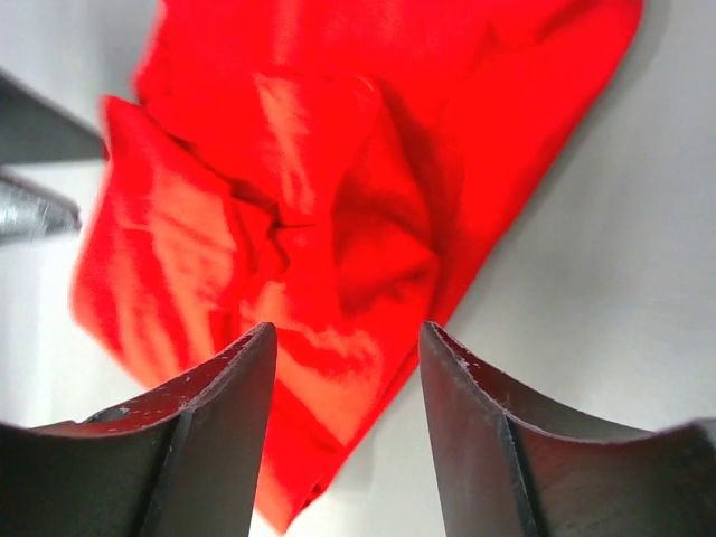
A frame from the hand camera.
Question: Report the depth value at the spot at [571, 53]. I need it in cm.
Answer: The spot at [571, 53] sits about 14.4 cm away.

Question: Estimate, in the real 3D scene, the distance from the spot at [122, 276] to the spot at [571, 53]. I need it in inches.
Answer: About 9.7 in apart.

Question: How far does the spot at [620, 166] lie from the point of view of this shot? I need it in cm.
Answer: The spot at [620, 166] sits about 14.6 cm away.

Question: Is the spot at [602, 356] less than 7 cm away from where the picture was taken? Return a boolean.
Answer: False

